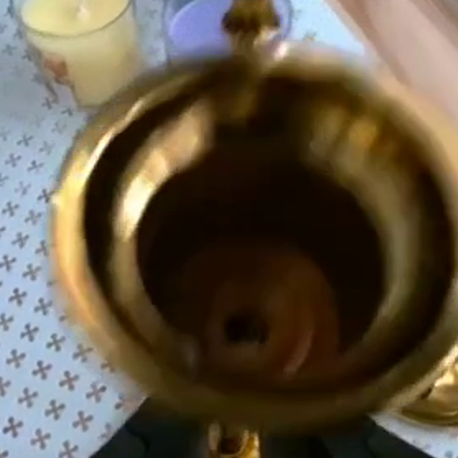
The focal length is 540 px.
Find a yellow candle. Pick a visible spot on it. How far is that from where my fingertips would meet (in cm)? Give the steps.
Where the fingertips would meet: pixel (237, 378), depth: about 10.9 cm
Yellow candle: pixel (81, 23), depth: about 21.9 cm
Forward = object depth - fingertip depth = 21.9 - 10.9 = 11.0 cm
Right of the fingertips: about -5.3 cm
Down from the fingertips: about -12.7 cm
Distance = sqrt(forward^2 + right^2 + down^2) = sqrt(11.0^2 + (-5.3)^2 + (-12.7)^2) = 17.6 cm
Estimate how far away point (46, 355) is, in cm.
20.3
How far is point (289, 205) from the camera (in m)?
0.09
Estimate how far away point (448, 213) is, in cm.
7.1
